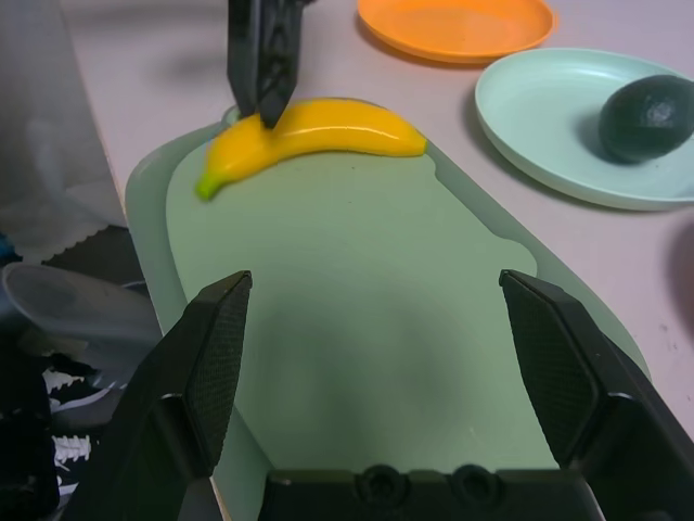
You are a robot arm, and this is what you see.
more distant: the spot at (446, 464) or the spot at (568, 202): The spot at (568, 202).
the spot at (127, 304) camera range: 38 centimeters.
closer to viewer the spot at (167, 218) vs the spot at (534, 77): The spot at (167, 218).
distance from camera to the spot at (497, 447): 19 centimeters.
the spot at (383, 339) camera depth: 22 centimeters.
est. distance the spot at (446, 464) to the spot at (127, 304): 31 centimeters.
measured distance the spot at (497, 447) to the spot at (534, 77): 32 centimeters.
